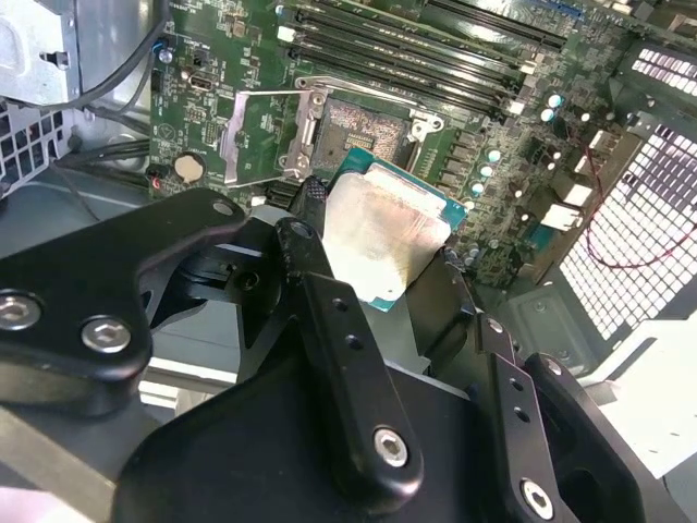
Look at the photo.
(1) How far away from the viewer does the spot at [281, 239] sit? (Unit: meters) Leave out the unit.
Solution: 0.106
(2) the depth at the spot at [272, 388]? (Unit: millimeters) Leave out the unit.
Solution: 71
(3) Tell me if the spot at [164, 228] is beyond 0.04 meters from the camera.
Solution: yes
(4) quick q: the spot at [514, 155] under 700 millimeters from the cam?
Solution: yes
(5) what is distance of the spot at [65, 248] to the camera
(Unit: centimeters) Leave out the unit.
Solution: 7.0
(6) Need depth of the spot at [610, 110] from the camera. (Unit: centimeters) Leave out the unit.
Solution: 27.8
